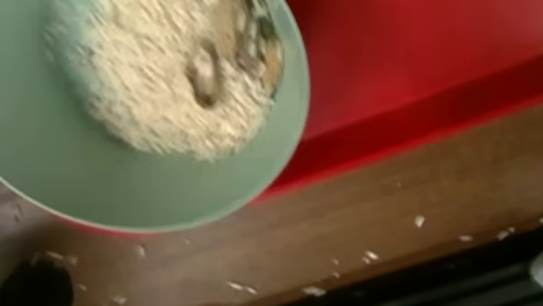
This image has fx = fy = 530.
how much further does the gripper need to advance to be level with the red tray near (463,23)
14.8cm
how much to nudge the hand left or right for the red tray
5.9cm to the right
